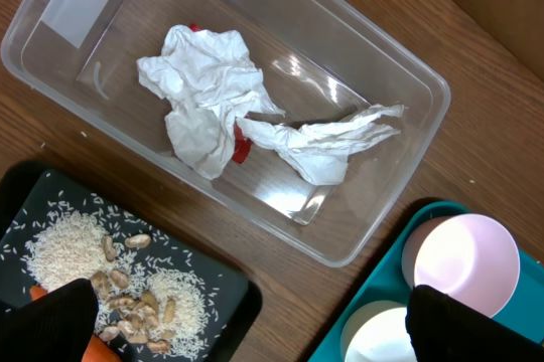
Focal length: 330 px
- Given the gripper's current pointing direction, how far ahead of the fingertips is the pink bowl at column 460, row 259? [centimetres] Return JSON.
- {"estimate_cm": 23.3}
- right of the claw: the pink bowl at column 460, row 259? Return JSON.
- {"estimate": true}
